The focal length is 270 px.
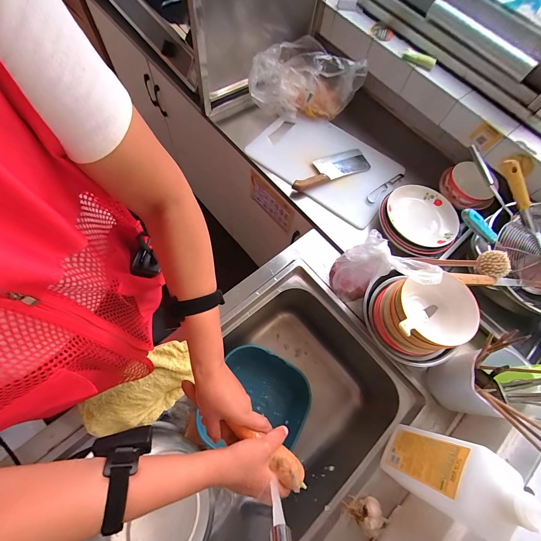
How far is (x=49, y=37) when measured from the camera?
0.18 metres

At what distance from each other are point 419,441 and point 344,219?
1.750ft

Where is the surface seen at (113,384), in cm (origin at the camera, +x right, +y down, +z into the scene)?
(-28.7, 21.0, 48.8)

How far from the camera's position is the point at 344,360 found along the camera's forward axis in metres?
0.78

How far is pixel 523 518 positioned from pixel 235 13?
1.17 meters

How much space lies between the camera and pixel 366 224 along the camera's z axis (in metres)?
0.76

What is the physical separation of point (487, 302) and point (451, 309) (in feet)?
0.75

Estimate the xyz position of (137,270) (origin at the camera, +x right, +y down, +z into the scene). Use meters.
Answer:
(-0.221, 0.000, 0.442)

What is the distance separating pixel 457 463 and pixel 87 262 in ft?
1.80

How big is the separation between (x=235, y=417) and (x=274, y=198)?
63.1 centimetres

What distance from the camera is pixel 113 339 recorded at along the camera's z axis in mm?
390

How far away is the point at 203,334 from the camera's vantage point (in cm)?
36.7

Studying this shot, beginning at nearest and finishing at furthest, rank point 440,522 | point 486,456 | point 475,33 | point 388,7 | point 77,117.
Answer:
point 77,117
point 486,456
point 440,522
point 475,33
point 388,7

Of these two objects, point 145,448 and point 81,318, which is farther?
point 145,448

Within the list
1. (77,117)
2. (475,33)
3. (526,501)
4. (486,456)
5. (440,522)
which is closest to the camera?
(77,117)

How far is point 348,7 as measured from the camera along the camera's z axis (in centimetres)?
79.9

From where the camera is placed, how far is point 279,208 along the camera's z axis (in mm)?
848

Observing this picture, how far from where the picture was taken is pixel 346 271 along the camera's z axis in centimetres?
63.1

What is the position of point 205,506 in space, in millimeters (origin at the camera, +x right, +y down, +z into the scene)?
(-132, 482, 544)

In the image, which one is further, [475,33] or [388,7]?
[388,7]

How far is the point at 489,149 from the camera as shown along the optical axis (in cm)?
72.6

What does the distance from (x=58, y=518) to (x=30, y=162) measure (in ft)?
1.10

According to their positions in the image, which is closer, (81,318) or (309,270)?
(81,318)
